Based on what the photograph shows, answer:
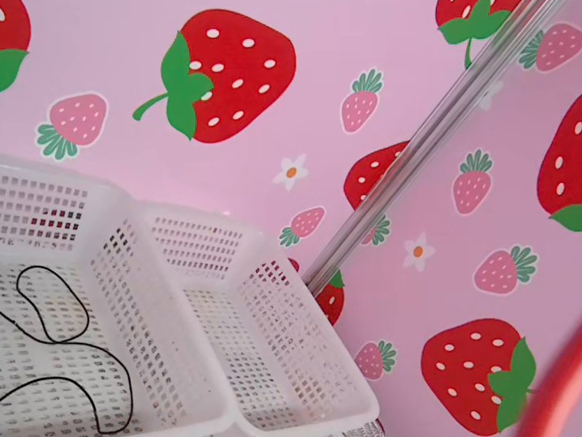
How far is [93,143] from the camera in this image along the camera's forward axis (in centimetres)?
71.4

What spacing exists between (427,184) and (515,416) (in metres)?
0.389

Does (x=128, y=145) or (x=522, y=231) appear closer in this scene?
(x=128, y=145)

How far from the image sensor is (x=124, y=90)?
2.278 feet

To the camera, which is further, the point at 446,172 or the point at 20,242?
the point at 446,172

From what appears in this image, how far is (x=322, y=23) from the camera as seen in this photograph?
772 millimetres

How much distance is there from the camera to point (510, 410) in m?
0.792

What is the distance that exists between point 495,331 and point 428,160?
30.5 centimetres

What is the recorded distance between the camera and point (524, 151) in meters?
0.873

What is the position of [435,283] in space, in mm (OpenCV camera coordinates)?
(241, 110, 928)

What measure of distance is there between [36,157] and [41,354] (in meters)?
0.246

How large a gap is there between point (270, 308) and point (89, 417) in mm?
354

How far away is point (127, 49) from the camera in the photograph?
66.9 centimetres

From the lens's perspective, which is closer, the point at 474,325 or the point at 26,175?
the point at 26,175

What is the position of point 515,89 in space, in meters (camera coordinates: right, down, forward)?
(0.342, -0.171, 0.908)

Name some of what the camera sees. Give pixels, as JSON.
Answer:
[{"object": "thin red cable", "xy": [532, 435]}]

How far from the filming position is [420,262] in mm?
956

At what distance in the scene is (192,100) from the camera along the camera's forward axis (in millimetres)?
746
